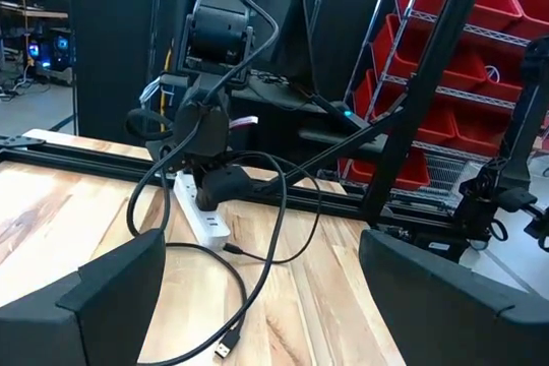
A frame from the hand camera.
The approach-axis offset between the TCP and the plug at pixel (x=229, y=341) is 184 millimeters.
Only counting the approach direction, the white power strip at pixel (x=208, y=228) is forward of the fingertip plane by 349 millimeters.
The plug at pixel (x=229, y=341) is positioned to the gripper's left.
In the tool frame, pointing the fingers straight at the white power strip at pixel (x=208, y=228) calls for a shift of 49 millimeters left and 174 millimeters down.
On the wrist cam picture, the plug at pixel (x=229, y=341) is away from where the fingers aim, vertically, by 227 millimeters down.
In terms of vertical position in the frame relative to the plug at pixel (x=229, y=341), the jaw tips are further up.
